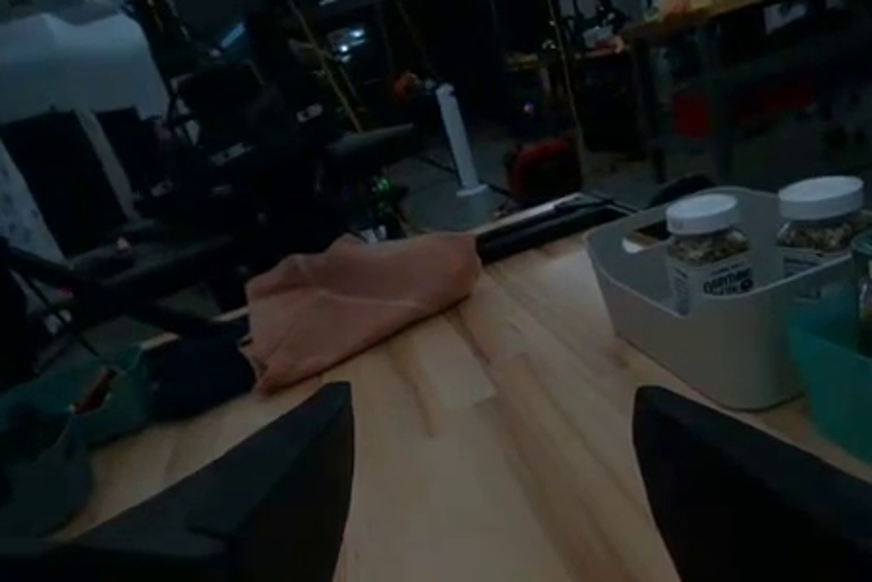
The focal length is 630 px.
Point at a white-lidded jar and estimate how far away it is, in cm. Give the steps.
Location: (708, 246)
Opposite edges: (669, 259), (746, 243)
Apparent size = sqrt((746 - 669)^2 + (259 - 243)^2) = 79 px
Physical size: about 4.8 cm
Depth = focal length * physical size / apparent size = 630 * 4.8 / 79 = 38.3 cm
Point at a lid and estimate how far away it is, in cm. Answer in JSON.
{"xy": [824, 198], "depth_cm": 35.8}
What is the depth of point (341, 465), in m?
0.093
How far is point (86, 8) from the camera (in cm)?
378.3
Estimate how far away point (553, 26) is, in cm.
357.1
